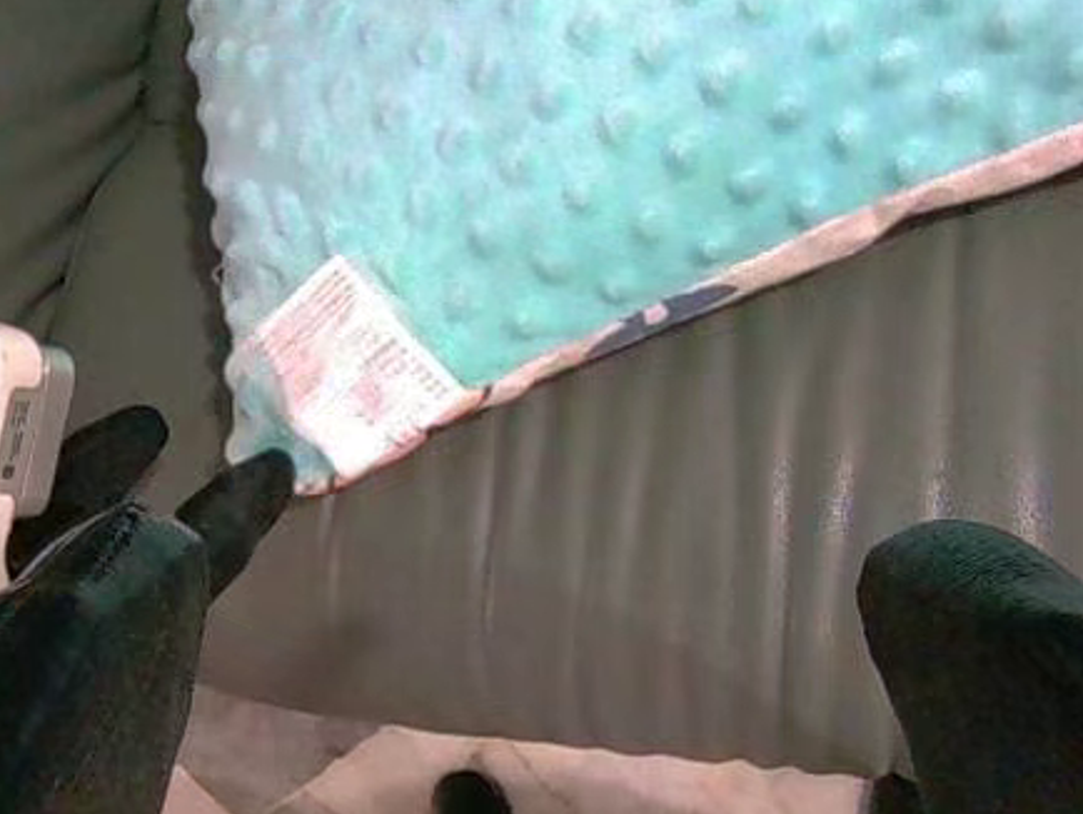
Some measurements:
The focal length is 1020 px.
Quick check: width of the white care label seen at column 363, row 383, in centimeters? 5.7 centimeters
